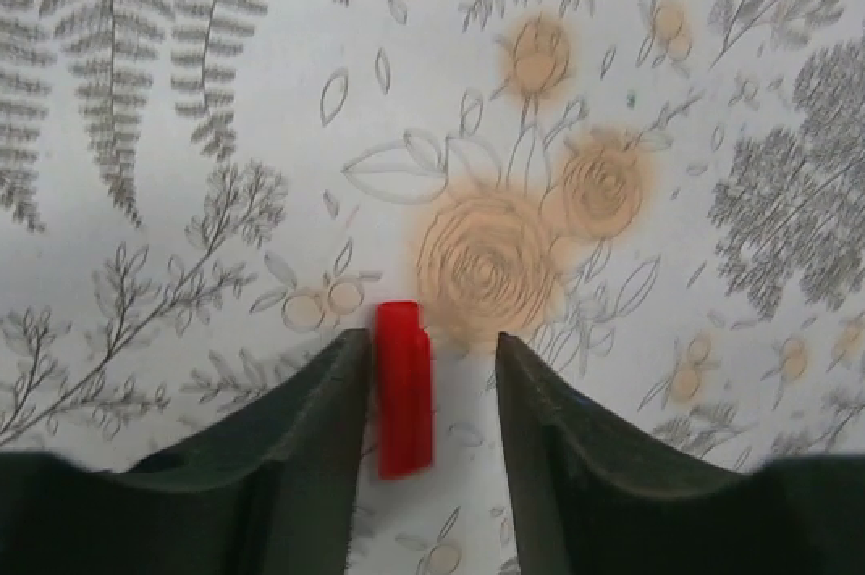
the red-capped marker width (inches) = 0.5
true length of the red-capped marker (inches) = 1.7
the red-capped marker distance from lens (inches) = 5.9
